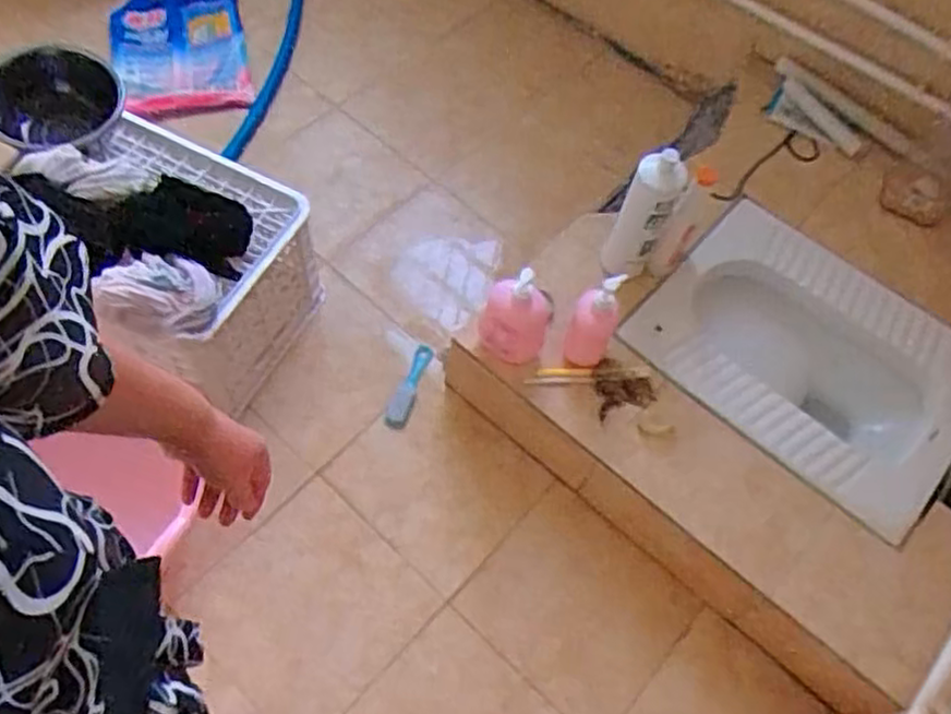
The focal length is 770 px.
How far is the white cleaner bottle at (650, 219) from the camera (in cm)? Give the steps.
Endpoints: (673, 149), (610, 276)
True size ≈ 22.4 cm
Apparent size = √((673 - 610)² + (276 - 149)²) = 142 px
Depth = focal length · true size / apparent size = 770 · 22.4 / 142 = 121.5 cm
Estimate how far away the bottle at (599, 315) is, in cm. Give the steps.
Endpoints: (610, 276), (578, 368)
True size ≈ 14.6 cm
Apparent size = √((610 - 578)² + (368 - 276)²) = 97 px
Depth = focal length · true size / apparent size = 770 · 14.6 / 97 = 115.9 cm
